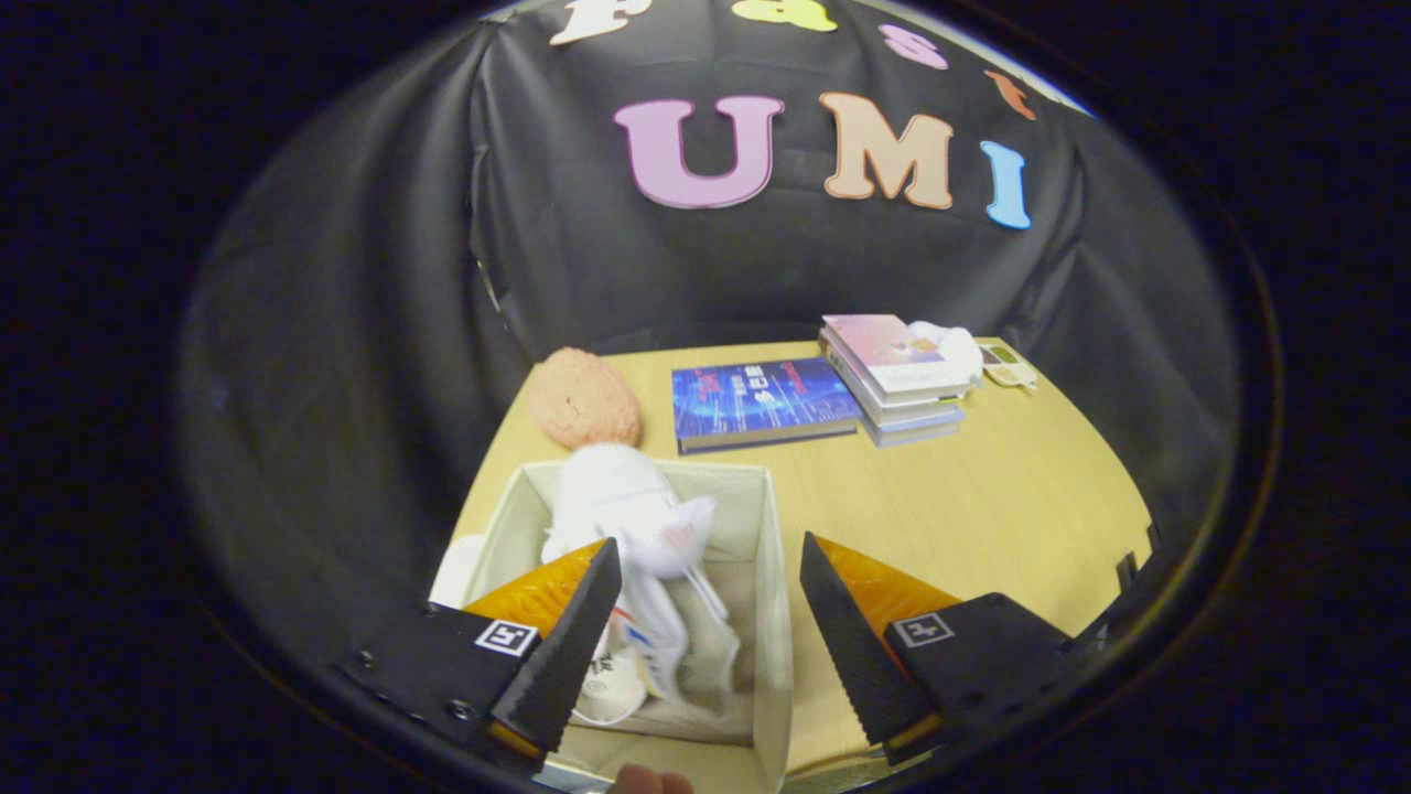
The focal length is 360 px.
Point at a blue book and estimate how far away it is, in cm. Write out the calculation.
Position in the image: (761, 403)
Edge pixels: (674, 412), (853, 395)
Apparent size = sqrt((853 - 674)**2 + (412 - 395)**2) = 180 px
Real size ~ 26.1 cm
Depth = focal length * real size / apparent size = 360 * 26.1 / 180 = 52.2 cm
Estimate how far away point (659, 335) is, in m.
0.793
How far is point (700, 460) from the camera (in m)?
0.461
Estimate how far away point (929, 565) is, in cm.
32.2
